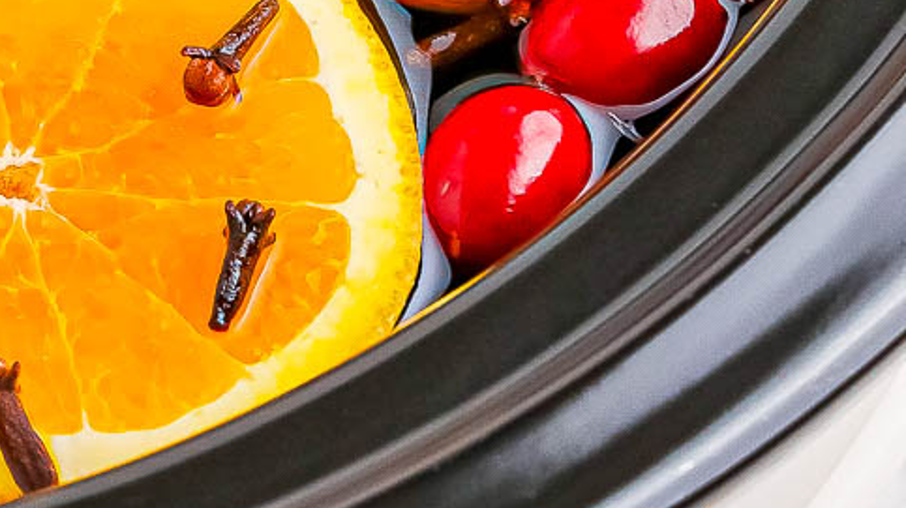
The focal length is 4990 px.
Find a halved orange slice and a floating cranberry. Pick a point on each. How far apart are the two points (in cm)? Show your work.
Halved orange slice: pixel (23, 175), depth ≈ 47.3 cm
Floating cranberry: pixel (623, 34), depth ≈ 48.0 cm
Offset in the image plane ≈ 6.0 cm
Depth offset = 48.0 - 47.3 = 0.7 cm
Distance = √(offset in the image plane² + depth offset²) = √(6.0² + 0.7²) = 6.0 cm
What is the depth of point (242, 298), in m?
0.46
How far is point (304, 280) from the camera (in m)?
0.47
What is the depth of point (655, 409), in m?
0.43
